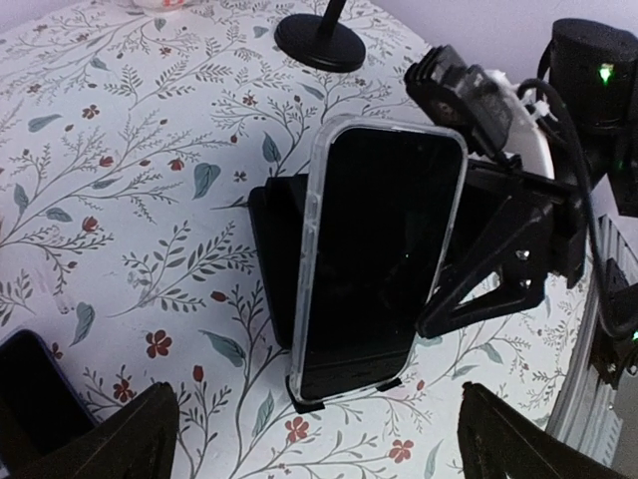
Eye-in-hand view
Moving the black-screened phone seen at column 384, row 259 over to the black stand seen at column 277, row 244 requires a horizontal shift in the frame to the left.
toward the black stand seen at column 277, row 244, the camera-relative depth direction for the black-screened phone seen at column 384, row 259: farther
